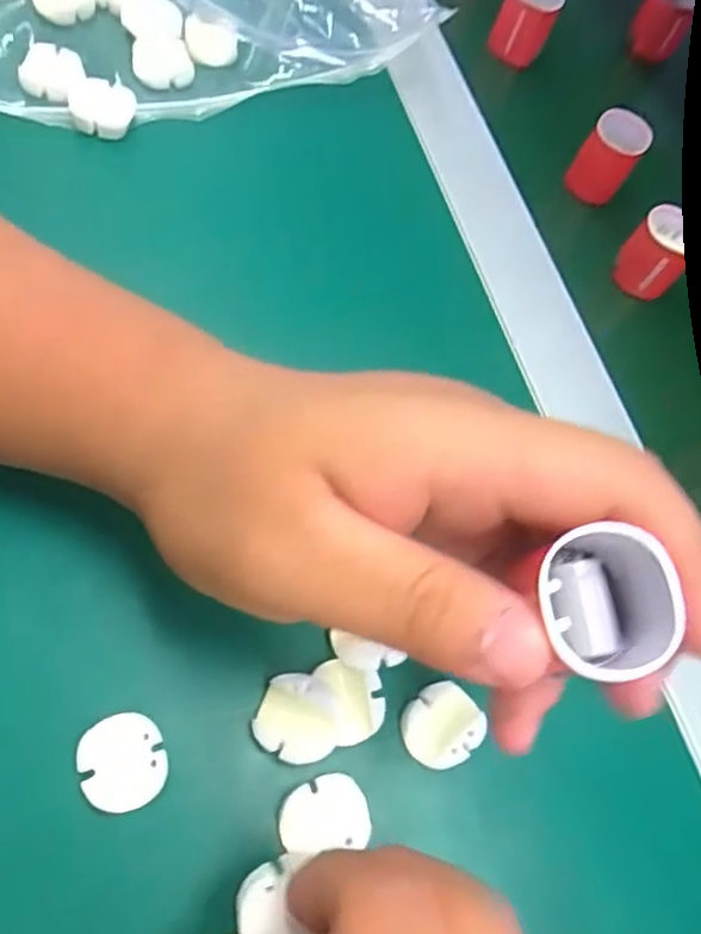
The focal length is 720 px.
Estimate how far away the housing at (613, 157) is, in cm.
37.2
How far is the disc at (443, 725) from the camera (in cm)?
24.4
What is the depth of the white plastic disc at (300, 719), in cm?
23.2
